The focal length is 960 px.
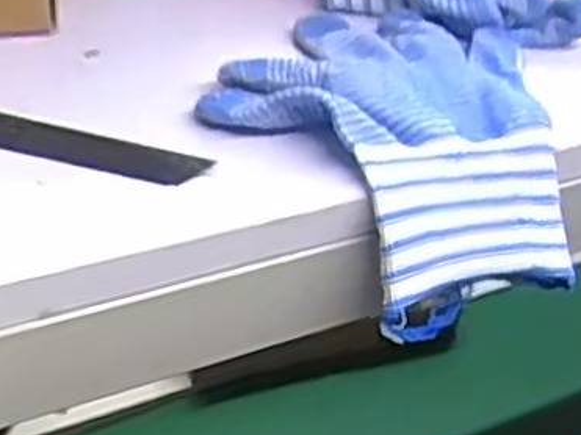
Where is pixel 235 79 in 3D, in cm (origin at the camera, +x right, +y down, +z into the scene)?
(-2.2, -5.4, 37.9)

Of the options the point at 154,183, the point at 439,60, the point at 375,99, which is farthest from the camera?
the point at 439,60

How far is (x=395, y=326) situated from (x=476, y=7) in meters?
0.179

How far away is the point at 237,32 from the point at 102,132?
0.387 feet

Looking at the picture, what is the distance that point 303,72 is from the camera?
378mm

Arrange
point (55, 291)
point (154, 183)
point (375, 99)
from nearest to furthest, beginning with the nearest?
point (55, 291), point (154, 183), point (375, 99)

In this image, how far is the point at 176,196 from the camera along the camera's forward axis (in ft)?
1.059

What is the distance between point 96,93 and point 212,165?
76 mm

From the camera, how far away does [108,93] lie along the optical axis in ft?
1.262

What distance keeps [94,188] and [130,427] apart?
0.595m

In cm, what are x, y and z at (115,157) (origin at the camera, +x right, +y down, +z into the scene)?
(-6.2, -2.1, 34.0)

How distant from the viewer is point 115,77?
1.308 ft

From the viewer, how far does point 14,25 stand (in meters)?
0.419

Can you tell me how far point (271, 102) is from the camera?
1.158 ft

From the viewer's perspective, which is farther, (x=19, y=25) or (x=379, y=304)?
(x=19, y=25)

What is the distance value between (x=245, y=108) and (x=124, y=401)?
1.970ft

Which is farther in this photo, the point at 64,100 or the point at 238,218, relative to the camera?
the point at 64,100

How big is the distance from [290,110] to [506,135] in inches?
3.18

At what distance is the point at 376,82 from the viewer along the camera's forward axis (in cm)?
37.3

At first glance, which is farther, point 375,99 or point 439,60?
point 439,60

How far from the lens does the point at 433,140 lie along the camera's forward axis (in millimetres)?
352

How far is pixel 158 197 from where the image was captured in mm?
321

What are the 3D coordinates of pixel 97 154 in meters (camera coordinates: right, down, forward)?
(-0.068, -0.023, 0.341)
